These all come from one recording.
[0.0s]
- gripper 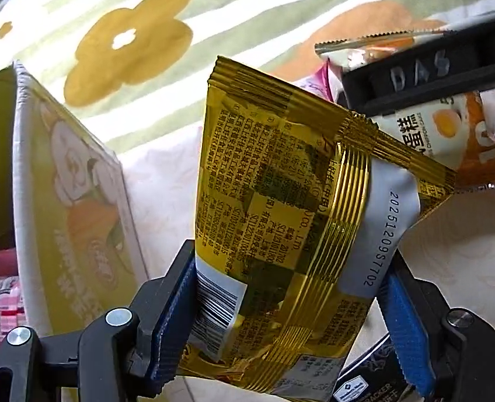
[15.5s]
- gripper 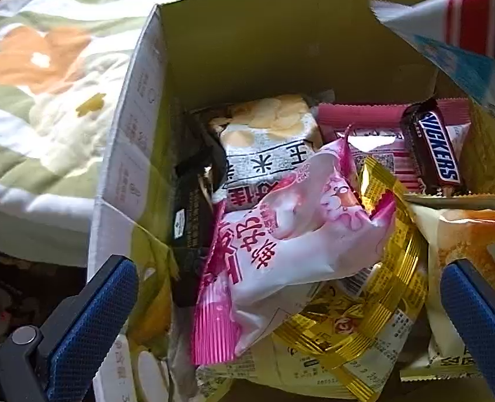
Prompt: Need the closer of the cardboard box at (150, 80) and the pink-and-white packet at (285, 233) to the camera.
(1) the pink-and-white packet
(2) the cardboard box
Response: 1

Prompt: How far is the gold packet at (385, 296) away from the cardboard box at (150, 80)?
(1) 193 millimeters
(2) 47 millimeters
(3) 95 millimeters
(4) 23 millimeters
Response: 1

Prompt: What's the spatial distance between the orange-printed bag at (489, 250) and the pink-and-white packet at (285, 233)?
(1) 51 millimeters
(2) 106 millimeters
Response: 2

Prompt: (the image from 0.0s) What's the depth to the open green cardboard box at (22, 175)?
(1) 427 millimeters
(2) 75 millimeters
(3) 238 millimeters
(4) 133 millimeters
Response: 4

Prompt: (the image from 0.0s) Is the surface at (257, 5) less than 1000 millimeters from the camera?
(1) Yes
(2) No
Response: 1

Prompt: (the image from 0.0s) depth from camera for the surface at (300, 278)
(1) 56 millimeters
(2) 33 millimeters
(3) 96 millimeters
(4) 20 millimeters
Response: 3

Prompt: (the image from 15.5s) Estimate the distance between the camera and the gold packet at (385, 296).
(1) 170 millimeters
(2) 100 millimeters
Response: 1

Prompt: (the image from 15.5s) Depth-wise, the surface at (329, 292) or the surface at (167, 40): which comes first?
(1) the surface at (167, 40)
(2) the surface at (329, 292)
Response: 2

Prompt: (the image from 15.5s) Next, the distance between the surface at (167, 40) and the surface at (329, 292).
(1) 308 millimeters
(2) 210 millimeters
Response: 2

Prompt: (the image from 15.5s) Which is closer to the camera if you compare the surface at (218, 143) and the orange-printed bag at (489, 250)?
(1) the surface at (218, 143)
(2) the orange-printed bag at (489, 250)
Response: 2

